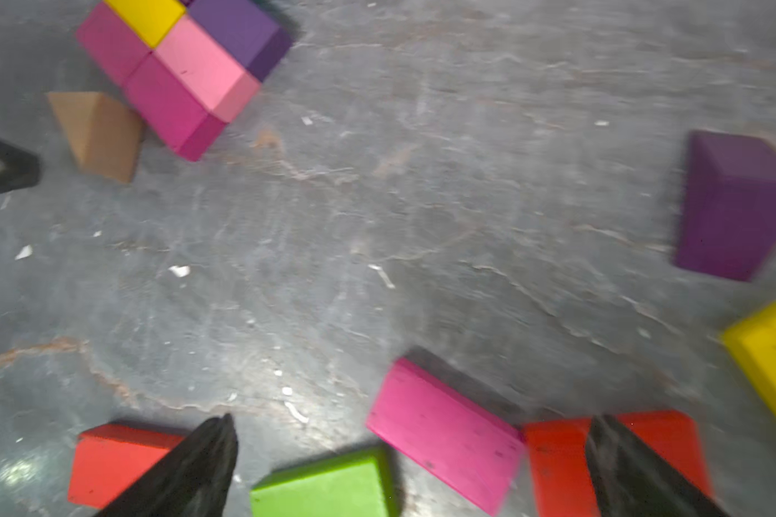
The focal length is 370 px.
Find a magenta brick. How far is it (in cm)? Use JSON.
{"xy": [187, 127], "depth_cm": 20.5}
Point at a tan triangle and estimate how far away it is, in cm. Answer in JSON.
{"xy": [72, 104], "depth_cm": 20.7}
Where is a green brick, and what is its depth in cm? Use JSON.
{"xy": [324, 506], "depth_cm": 15.5}
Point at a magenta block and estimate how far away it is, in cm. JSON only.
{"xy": [424, 419], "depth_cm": 15.3}
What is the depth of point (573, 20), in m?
0.185
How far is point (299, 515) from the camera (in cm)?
15.7
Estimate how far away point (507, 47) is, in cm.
19.0
